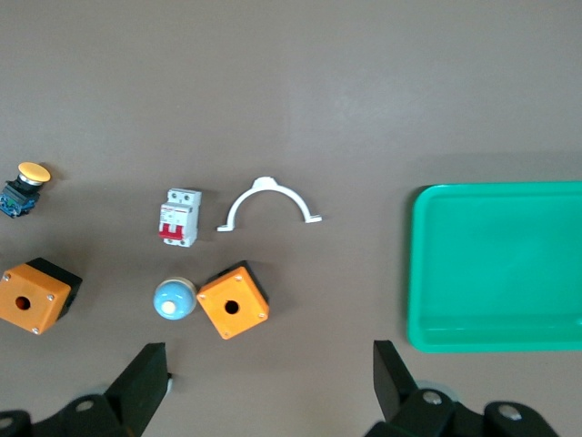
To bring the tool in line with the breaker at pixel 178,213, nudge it left.
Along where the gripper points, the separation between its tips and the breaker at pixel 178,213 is 0.312 m.
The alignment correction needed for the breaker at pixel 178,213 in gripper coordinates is 0.139 m to the left and 0.033 m up.
